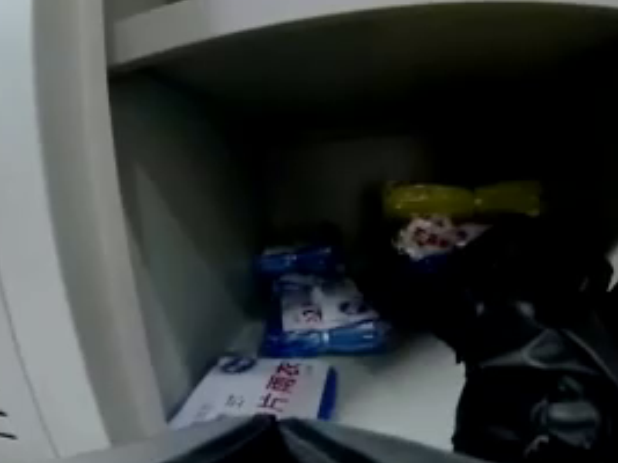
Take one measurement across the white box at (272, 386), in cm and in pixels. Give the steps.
Physical size ≈ 8.6 cm
Edges: (193, 393), (336, 382)
Size in pixels = √((336 − 193)² + (393 − 382)²) = 143 px
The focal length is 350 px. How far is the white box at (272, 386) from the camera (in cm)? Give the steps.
Distance from the camera = focal length × physical size / size in pixels = 350 × 8.6 / 143 = 21.0 cm
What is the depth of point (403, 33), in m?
0.147
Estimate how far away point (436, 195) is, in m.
0.329
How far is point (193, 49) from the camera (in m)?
0.134
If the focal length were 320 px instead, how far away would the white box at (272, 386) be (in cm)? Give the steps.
Distance from the camera = focal length × physical size / size in pixels = 320 × 8.6 / 143 = 19.2 cm
